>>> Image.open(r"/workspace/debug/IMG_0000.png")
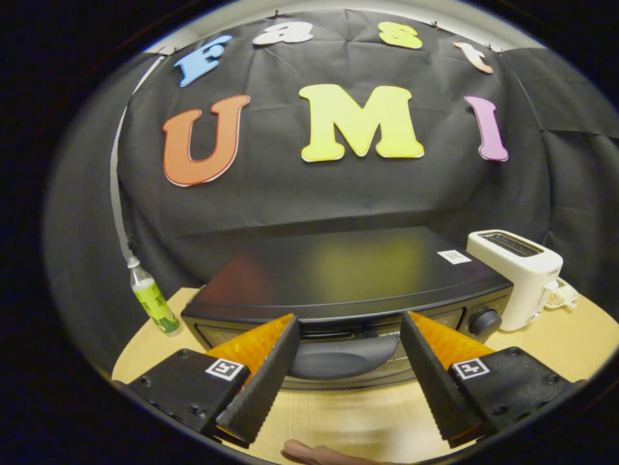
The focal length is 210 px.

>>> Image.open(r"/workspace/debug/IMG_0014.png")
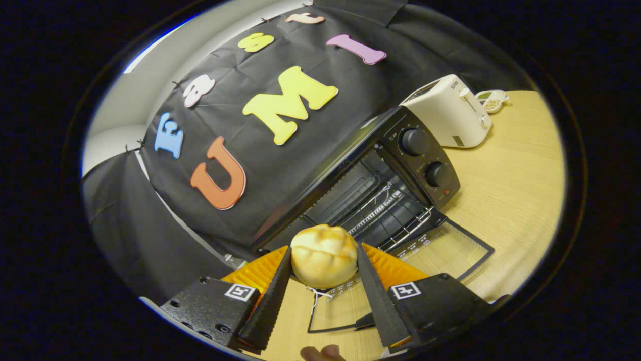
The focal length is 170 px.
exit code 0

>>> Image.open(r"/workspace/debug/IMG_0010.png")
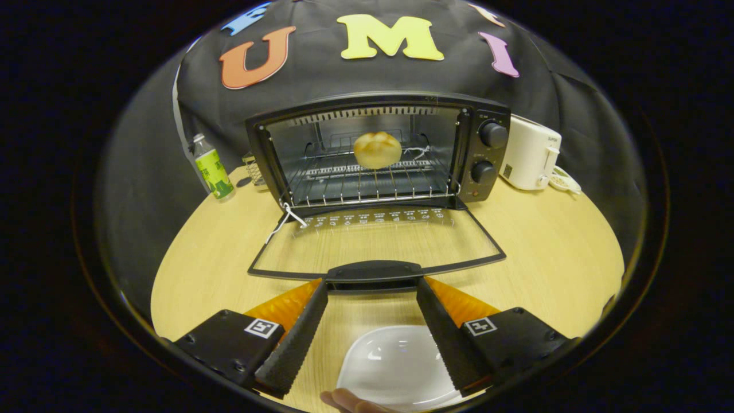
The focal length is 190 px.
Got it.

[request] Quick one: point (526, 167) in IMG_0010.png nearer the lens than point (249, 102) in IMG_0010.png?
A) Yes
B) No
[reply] A) Yes
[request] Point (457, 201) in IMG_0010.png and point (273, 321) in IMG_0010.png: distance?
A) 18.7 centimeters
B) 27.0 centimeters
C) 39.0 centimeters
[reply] B) 27.0 centimeters
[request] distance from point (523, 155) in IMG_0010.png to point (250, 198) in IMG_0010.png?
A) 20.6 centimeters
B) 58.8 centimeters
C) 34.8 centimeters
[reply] B) 58.8 centimeters
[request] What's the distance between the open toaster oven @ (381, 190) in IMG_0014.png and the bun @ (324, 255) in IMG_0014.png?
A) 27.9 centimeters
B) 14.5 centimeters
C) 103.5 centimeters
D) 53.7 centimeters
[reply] A) 27.9 centimeters
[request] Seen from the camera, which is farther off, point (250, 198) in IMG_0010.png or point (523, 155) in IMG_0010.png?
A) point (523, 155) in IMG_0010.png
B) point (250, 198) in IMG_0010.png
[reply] B) point (250, 198) in IMG_0010.png
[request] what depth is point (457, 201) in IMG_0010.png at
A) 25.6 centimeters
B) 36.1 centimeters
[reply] A) 25.6 centimeters
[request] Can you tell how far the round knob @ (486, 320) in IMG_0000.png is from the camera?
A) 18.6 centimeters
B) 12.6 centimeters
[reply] B) 12.6 centimeters
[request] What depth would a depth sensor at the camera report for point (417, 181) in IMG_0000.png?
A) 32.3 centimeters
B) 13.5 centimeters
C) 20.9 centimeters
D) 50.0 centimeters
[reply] D) 50.0 centimeters
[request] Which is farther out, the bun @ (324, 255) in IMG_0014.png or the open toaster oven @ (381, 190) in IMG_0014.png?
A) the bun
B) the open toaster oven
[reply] B) the open toaster oven
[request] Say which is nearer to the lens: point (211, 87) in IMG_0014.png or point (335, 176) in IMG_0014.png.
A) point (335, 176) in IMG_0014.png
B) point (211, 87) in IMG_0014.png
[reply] A) point (335, 176) in IMG_0014.png
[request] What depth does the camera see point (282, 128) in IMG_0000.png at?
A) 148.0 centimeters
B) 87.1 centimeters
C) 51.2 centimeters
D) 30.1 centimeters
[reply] C) 51.2 centimeters
